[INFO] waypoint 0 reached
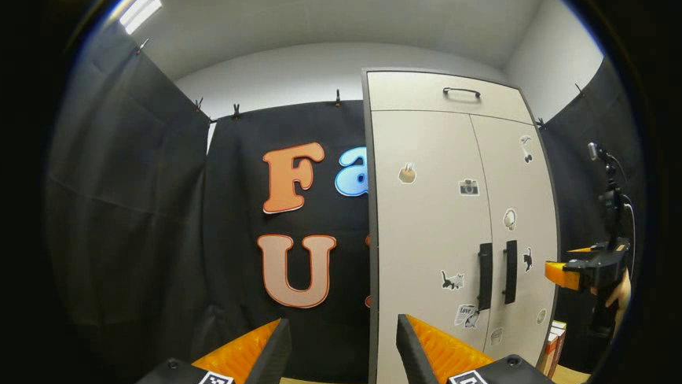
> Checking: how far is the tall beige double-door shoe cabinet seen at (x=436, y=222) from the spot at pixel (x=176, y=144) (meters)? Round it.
Approximately 1.25 m.
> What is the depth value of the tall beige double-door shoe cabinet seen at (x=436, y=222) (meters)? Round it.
That's 0.49 m.
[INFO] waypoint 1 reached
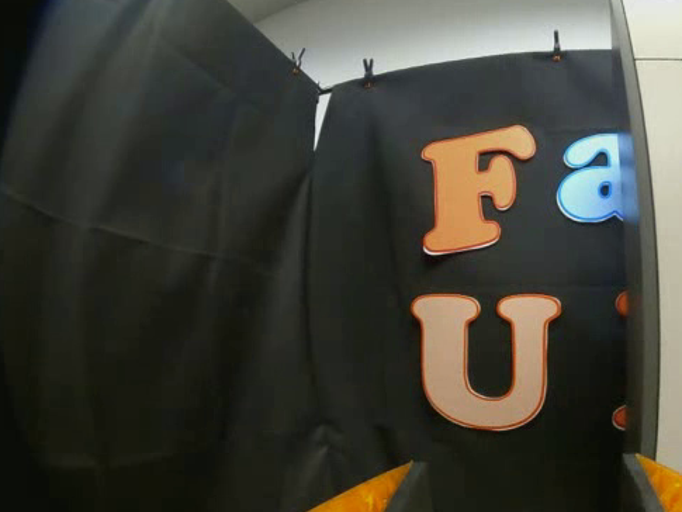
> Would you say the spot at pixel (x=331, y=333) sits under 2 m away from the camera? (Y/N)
Y.
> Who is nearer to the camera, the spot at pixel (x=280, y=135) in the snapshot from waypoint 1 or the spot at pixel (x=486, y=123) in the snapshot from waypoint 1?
The spot at pixel (x=486, y=123) in the snapshot from waypoint 1 is nearer the lens.
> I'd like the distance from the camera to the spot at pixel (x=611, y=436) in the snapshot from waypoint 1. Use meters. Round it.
The depth is 0.79 m.
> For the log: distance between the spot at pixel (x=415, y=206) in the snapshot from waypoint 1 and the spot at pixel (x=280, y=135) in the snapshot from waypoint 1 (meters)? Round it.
Around 0.53 m.
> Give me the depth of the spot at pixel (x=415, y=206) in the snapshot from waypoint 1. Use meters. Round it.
I'd say 1.16 m.
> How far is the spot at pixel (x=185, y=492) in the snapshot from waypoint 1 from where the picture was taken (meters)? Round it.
0.81 m or so.
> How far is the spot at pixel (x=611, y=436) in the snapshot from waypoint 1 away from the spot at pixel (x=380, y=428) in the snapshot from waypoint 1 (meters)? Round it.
Best guess: 0.62 m.
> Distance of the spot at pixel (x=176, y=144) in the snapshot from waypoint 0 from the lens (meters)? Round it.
It's about 1.07 m away.
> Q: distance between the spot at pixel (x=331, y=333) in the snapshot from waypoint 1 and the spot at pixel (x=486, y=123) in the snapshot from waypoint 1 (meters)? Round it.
Approximately 0.79 m.
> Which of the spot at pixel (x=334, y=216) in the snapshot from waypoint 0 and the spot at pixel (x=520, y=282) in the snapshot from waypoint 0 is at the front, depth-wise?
That's the spot at pixel (x=520, y=282) in the snapshot from waypoint 0.
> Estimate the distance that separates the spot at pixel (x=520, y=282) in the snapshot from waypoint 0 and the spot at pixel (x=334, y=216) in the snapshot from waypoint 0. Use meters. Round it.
Roughly 0.80 m.
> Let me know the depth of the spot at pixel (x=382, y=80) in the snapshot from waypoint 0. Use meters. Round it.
0.61 m.
